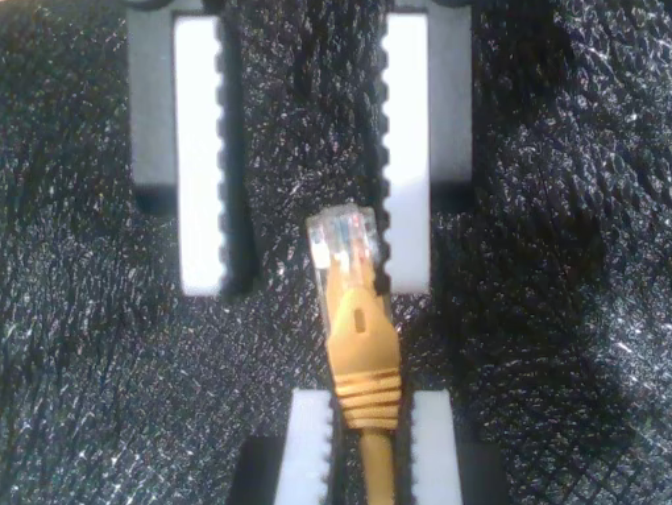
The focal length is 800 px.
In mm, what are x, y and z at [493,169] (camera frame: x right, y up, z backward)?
(74, 39, -372)

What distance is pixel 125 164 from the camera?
0.421 metres

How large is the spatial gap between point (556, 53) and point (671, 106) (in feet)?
0.188

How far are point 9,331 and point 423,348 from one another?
0.218m

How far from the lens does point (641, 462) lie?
1.096 ft

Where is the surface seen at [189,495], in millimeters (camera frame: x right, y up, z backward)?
(-69, -114, -387)

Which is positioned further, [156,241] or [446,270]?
[156,241]

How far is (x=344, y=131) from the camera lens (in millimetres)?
394

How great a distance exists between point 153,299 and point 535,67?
21.8cm

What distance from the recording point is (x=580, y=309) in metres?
0.351

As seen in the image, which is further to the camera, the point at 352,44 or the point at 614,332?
the point at 352,44

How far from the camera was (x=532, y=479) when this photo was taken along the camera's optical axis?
0.344 m

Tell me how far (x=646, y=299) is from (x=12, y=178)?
1.075 ft

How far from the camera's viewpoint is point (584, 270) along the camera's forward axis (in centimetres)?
35.3

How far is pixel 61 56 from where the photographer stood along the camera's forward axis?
442 millimetres

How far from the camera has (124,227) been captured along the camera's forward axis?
417 millimetres

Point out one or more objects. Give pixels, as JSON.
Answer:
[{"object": "cable", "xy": [366, 376]}, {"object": "plug", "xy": [343, 237]}]

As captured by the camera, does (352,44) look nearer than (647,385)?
No
